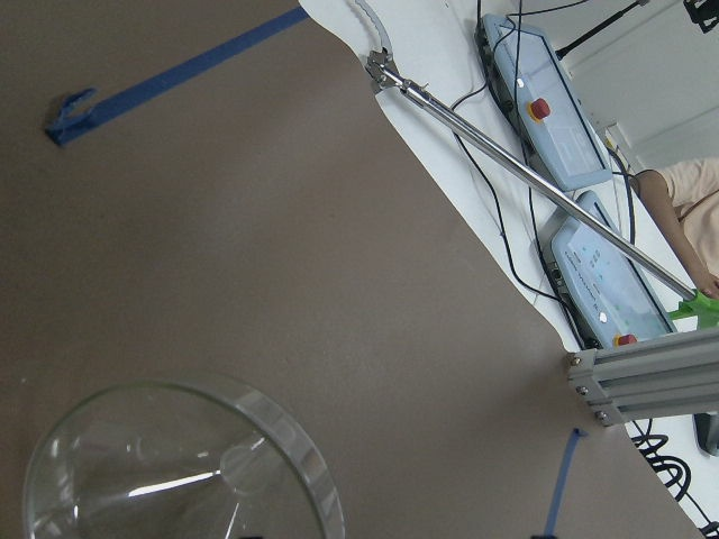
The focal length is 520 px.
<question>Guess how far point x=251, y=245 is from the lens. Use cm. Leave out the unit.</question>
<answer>28.7</answer>
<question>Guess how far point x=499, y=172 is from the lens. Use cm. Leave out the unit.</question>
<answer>71.9</answer>
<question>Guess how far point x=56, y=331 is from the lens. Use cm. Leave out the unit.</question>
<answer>21.3</answer>
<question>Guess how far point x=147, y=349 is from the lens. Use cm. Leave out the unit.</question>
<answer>23.4</answer>
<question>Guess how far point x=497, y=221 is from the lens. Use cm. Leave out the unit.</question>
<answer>67.3</answer>
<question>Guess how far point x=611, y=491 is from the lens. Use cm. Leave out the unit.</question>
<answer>44.6</answer>
